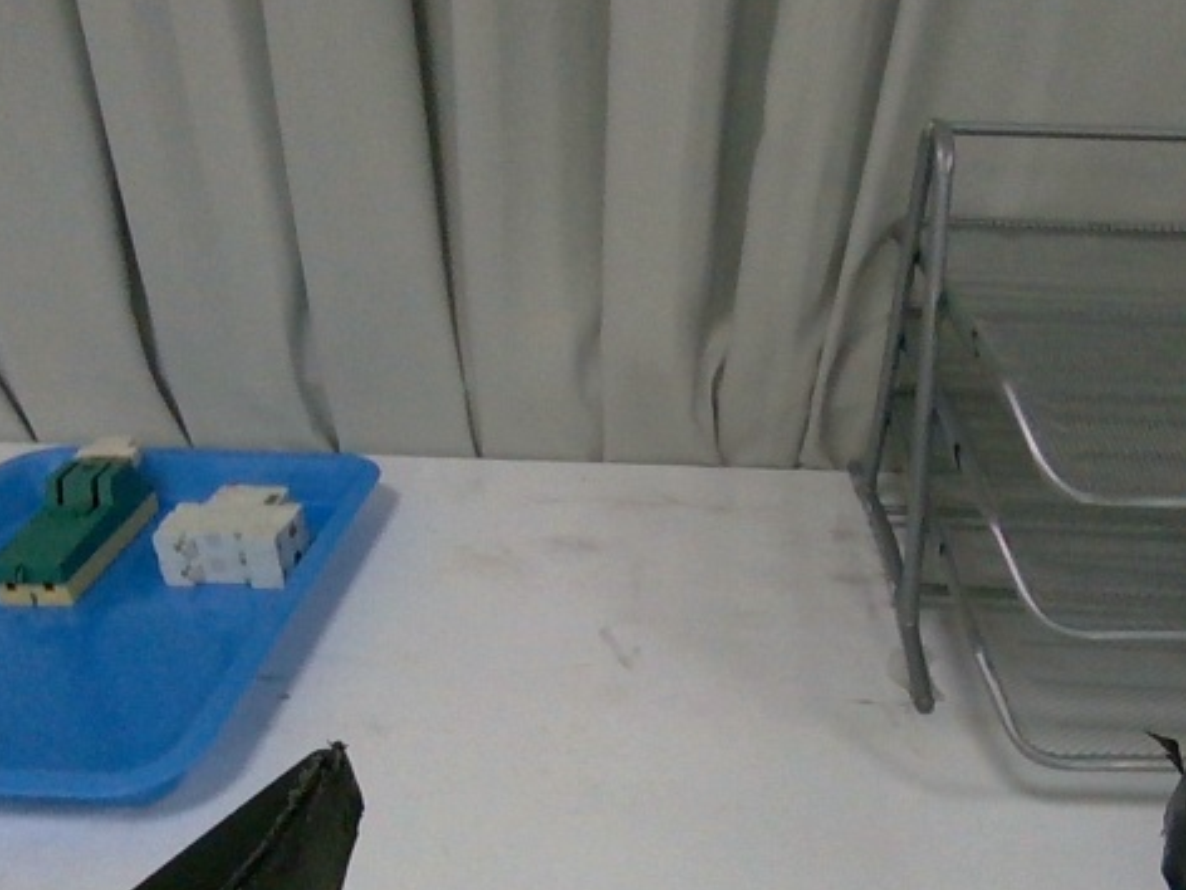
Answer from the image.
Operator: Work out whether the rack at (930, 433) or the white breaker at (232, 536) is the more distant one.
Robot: the white breaker
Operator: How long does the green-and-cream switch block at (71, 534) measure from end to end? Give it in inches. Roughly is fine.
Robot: 5 in
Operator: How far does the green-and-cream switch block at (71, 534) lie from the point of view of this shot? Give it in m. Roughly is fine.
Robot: 0.61 m
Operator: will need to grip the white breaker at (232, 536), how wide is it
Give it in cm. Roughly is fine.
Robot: 9 cm
